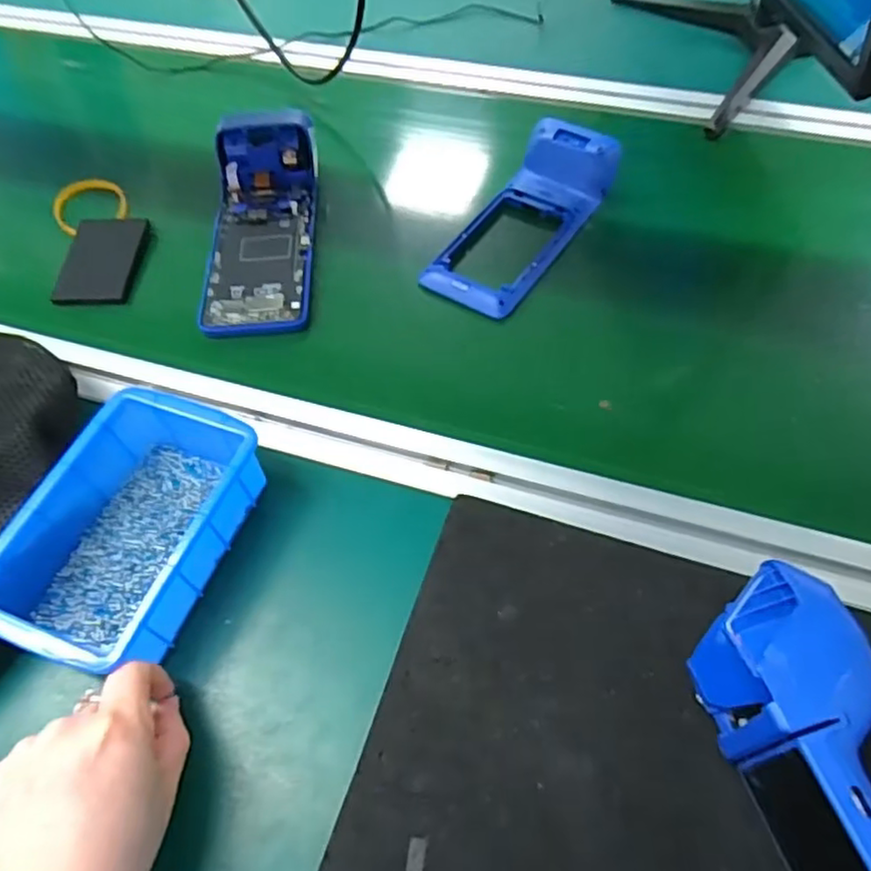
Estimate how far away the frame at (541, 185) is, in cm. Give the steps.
Edge pixels: (596, 131), (461, 305)
Actual size: about 17.5 cm
Size in the image = sqrt((596 - 461)^2 + (305 - 131)^2) = 220 px
Focal length: about 660 px
Depth = focal length * actual size / size in the image = 660 * 17.5 / 220 = 52.5 cm
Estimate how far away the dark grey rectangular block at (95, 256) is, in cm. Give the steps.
Edge pixels: (52, 301), (148, 221)
Actual size: about 10.2 cm
Size in the image = sqrt((148 - 52)^2 + (301 - 221)^2) = 125 px
Depth = focal length * actual size / size in the image = 660 * 10.2 / 125 = 53.9 cm
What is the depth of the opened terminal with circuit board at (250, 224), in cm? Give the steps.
Edge pixels: (270, 112), (254, 335)
Actual size: about 17.9 cm
Size in the image = sqrt((270 - 254)^2 + (335 - 112)^2) = 224 px
Depth = focal length * actual size / size in the image = 660 * 17.9 / 224 = 52.7 cm
